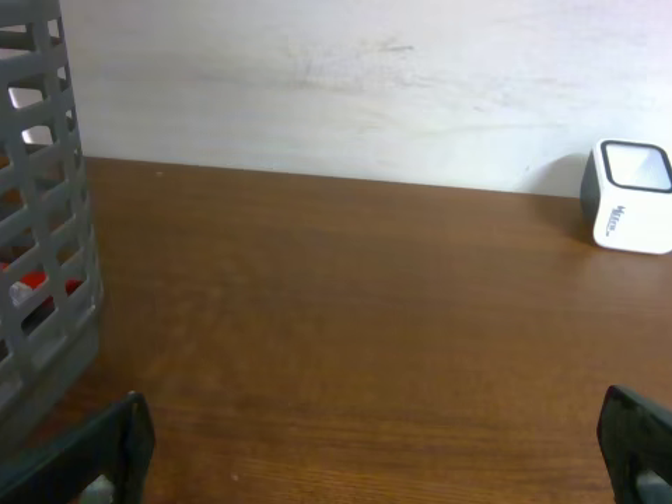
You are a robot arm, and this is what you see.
<question>To reach the grey basket at <11, 168>, how far do I go left or right, up or down, forward or back? [inches] Use signs: + is right and up and forward.</question>
<answer>[-6, 1, 5]</answer>
